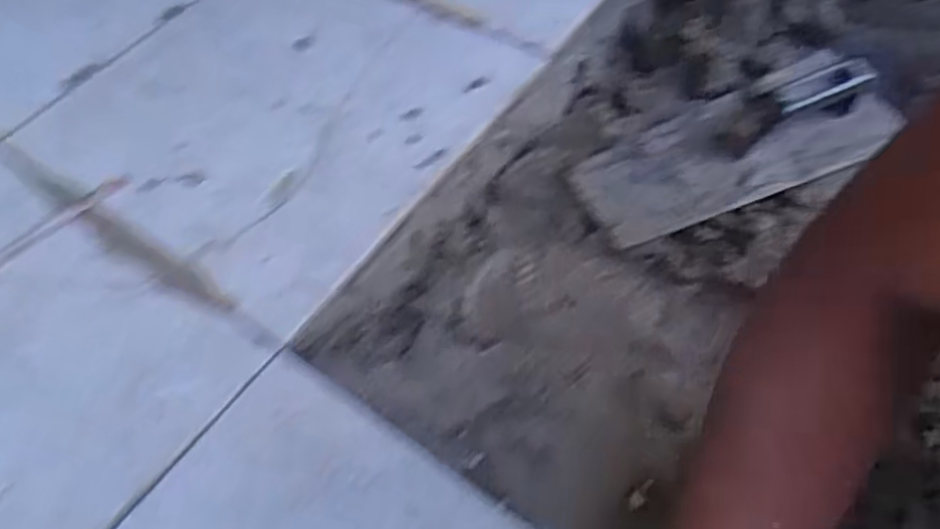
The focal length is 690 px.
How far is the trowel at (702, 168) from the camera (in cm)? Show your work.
Edge pixels: (584, 206), (877, 90)
Physical span ≈ 27.2 cm
Span in the image = √((877 − 584)² + (206 − 90)²) = 315 px
Distance = focal length × physical span ÷ span in the image = 690 × 27.2 ÷ 315 = 59.6 cm
